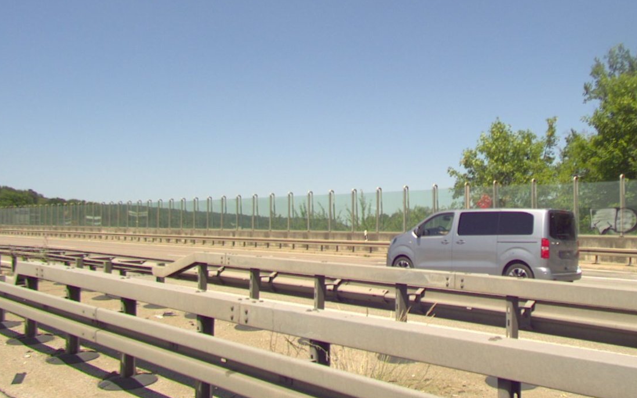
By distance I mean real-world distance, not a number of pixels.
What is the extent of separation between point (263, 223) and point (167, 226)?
13.1m

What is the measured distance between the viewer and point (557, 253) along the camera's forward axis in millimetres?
11321

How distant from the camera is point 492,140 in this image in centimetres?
3116

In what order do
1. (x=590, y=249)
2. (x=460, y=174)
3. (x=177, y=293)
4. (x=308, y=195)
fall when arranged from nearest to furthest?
1. (x=590, y=249)
2. (x=177, y=293)
3. (x=460, y=174)
4. (x=308, y=195)

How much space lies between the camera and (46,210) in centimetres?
7353

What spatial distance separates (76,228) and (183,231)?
2228 cm

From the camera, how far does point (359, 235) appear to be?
3342 centimetres

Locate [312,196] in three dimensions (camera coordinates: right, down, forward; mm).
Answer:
(-303, -101, 37213)

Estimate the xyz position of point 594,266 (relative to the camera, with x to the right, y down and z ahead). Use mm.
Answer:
(5400, 1292, 10752)

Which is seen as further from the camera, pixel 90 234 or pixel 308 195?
pixel 90 234

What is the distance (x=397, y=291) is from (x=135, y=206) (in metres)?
51.7

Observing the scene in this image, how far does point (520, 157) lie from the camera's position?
99.1 feet

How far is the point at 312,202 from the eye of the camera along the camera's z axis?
37202 millimetres

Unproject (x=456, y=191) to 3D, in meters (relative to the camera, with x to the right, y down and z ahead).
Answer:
(7.80, -0.44, 31.84)

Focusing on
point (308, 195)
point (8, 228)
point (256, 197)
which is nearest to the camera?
point (308, 195)

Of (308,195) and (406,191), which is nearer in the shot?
(406,191)

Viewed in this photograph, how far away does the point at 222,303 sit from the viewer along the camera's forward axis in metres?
10.5

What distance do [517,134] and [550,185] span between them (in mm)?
6736

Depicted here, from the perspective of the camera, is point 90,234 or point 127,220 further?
point 90,234

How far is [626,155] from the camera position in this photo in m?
24.9

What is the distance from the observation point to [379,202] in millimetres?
32586

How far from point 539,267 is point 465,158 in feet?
65.1

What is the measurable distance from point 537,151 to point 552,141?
1135 mm
